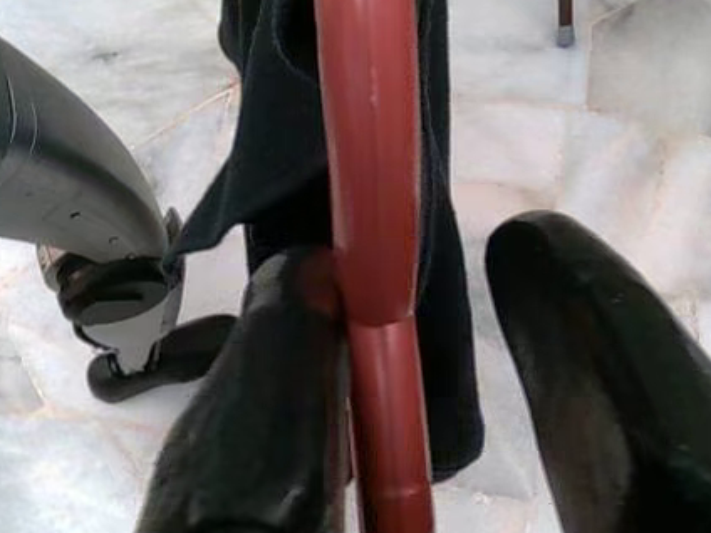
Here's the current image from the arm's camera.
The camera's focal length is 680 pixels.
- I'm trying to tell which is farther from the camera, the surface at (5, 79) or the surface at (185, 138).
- The surface at (185, 138).
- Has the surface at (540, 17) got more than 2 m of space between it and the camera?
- No.
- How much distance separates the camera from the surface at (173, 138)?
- 0.955 m.
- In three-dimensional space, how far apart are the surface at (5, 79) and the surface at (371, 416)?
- 0.287 m.
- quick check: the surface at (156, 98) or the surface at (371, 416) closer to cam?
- The surface at (371, 416).
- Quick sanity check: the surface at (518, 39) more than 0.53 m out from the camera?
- Yes.
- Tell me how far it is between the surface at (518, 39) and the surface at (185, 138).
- 0.516 m.
